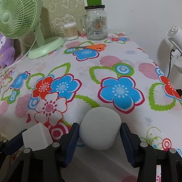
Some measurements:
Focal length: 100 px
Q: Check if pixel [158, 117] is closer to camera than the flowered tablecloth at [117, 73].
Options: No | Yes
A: Yes
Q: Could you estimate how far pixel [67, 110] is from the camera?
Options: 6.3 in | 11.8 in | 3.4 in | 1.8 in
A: 6.3 in
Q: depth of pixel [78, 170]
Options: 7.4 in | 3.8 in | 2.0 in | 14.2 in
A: 3.8 in
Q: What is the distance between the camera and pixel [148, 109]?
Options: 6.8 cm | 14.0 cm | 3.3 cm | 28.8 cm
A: 14.0 cm
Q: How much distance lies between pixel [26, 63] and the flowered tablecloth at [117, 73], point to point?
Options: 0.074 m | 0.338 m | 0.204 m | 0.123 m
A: 0.338 m
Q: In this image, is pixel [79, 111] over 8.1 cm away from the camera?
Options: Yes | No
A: Yes
